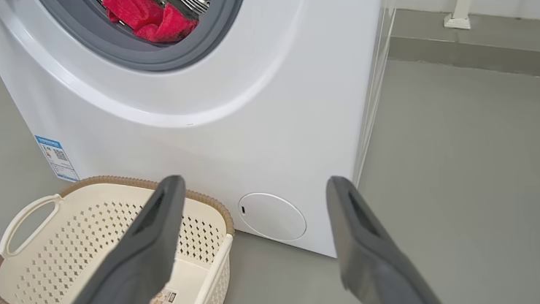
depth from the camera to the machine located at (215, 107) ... 19 in.
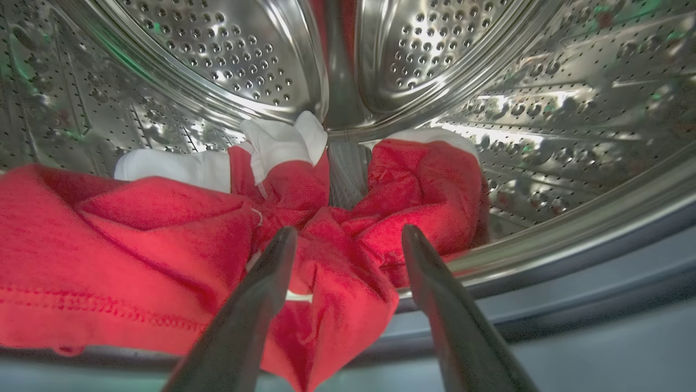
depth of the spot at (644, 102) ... 8 in.
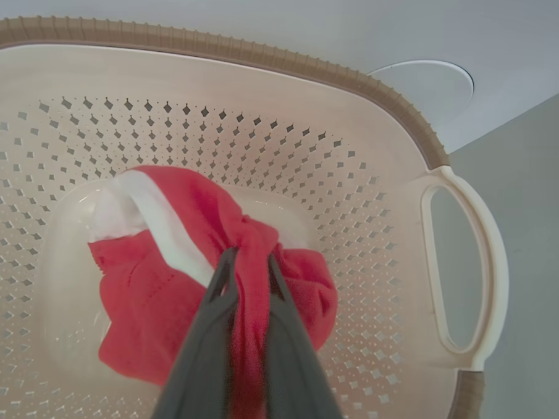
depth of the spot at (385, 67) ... 11 in.
